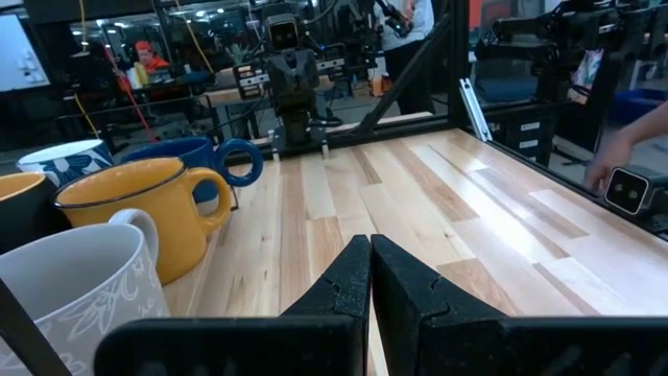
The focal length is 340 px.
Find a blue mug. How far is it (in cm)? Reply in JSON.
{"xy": [200, 147], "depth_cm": 42.1}
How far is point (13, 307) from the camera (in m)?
0.116
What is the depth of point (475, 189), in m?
0.511
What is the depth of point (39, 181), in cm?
28.3
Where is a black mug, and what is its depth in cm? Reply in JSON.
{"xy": [31, 219], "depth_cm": 26.6}
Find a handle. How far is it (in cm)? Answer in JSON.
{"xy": [198, 173], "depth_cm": 34.6}
